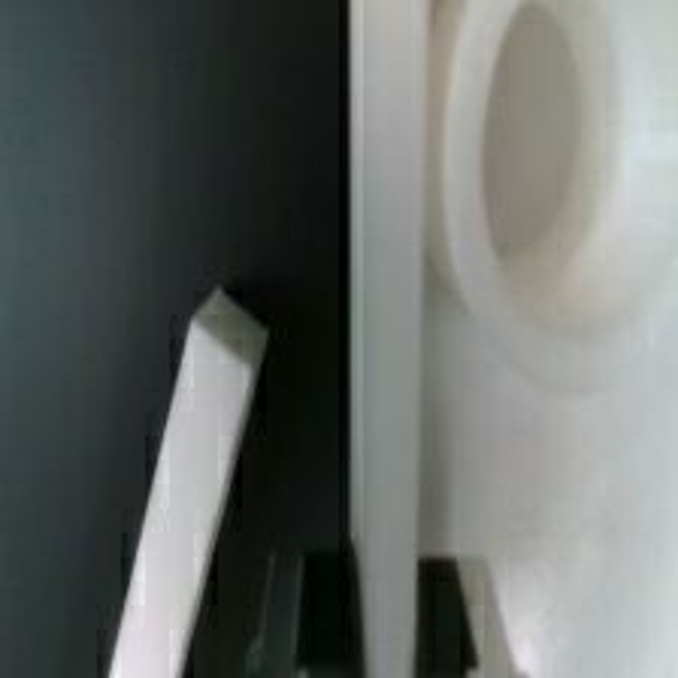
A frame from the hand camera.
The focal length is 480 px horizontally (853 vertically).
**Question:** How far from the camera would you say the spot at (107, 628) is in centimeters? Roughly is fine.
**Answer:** 19

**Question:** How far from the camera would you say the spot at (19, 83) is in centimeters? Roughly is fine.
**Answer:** 17

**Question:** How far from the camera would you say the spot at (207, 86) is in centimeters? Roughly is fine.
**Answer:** 17

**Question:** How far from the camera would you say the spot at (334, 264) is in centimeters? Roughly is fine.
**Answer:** 17

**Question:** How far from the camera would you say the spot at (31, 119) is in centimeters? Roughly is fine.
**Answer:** 17

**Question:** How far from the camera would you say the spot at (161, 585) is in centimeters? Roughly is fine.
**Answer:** 16

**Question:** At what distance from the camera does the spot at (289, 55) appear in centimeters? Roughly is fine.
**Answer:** 17

